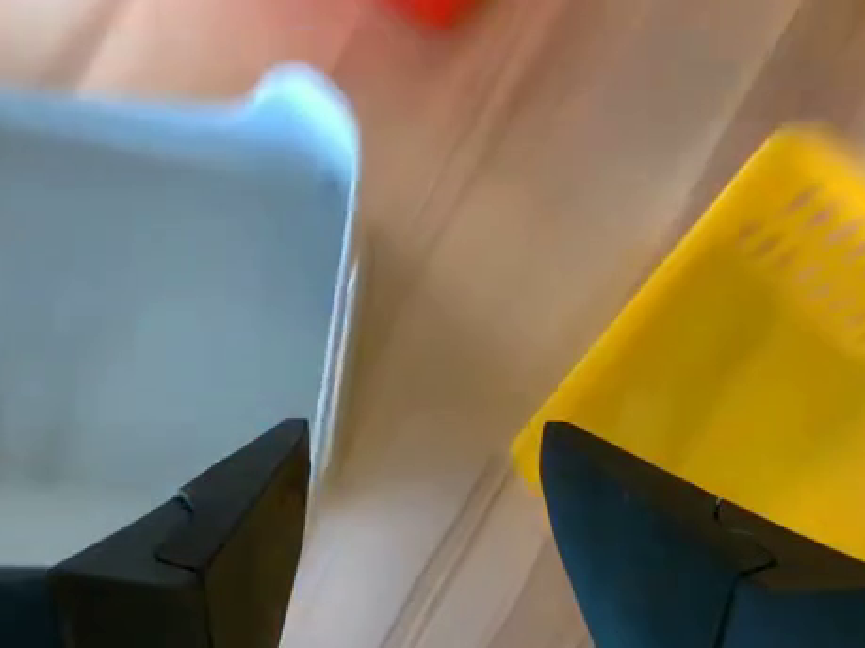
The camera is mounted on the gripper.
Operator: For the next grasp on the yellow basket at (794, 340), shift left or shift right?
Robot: right
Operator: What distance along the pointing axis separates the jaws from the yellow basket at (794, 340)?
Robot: 9.5 cm in the pointing direction.
